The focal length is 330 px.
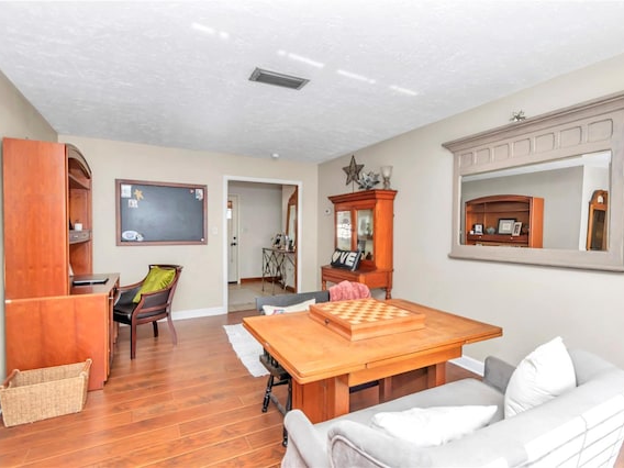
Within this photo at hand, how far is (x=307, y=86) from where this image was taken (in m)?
2.55

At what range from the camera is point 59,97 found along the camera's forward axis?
283 cm

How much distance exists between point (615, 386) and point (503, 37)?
5.88ft

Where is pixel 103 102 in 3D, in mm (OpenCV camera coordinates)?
(-1781, -1126, 2934)

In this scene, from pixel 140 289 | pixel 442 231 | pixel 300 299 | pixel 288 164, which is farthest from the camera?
pixel 288 164

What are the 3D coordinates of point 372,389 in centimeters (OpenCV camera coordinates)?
(48, 122, 261)

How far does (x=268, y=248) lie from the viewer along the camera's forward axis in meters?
7.53

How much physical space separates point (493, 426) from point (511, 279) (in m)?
2.12

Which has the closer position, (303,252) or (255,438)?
(255,438)

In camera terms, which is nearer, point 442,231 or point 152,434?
point 152,434

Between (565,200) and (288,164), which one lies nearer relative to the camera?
(565,200)

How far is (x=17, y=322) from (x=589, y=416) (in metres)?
3.28

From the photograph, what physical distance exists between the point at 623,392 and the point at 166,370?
309cm

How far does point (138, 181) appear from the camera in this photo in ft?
14.4

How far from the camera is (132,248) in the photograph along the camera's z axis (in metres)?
4.41

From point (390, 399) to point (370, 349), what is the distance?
36.2 inches

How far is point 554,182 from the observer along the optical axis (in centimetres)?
238

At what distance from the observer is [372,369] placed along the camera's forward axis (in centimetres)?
159

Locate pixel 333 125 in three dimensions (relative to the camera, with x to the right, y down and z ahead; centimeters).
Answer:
(23, -113, 350)

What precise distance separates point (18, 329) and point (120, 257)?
77.0 inches

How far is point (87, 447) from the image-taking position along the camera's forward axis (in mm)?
1981

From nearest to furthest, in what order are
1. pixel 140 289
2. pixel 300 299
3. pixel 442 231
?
pixel 300 299
pixel 442 231
pixel 140 289

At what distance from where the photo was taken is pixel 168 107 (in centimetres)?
302
